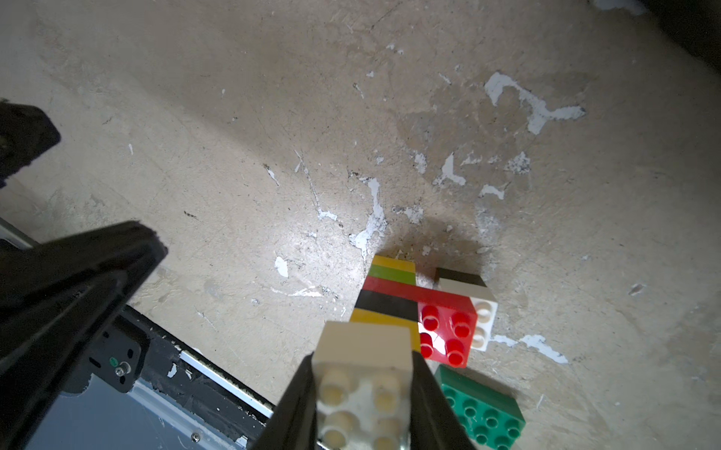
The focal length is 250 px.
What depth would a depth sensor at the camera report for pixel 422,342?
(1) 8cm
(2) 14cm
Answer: (2)
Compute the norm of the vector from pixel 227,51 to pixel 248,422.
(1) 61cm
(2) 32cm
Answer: (2)
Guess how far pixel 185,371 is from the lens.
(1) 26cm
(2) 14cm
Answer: (1)
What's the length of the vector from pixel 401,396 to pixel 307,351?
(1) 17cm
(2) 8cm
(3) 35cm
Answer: (1)
